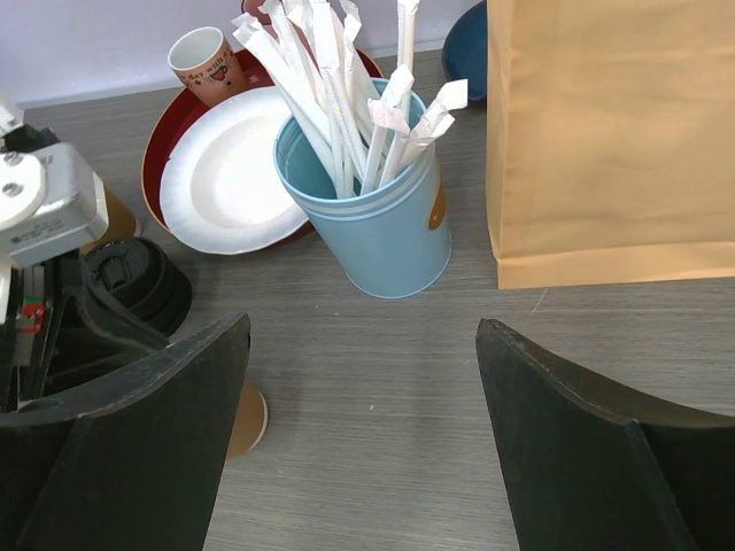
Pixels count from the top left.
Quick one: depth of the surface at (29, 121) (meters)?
The surface at (29, 121) has a depth from the camera of 0.676m.

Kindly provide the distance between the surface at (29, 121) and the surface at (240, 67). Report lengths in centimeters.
The straight-line distance between the surface at (29, 121) and the surface at (240, 67) is 40.2cm.

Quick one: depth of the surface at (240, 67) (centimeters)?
Along the camera's viewing axis, the surface at (240, 67) is 51.5cm out.

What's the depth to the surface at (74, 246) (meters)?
From the lens, the surface at (74, 246) is about 0.190m away.

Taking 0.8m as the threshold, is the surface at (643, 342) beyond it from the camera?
Nope

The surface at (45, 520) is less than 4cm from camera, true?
Nope

